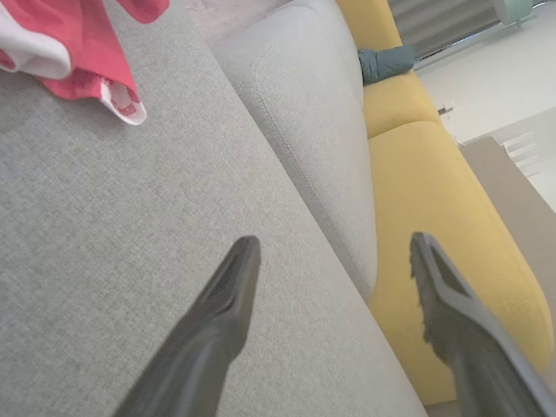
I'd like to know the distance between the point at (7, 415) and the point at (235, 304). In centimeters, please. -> Looks like 11.8 cm.
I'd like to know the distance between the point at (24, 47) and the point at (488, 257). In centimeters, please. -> Looks like 88.2 cm.
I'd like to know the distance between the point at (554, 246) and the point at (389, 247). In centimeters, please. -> Looks like 55.2 cm.
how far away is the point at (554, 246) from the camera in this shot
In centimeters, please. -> About 105.0 cm.
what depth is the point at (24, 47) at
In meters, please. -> The camera is 0.161 m from the point at (24, 47).
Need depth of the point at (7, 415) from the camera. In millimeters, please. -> The point at (7, 415) sits about 143 mm away.
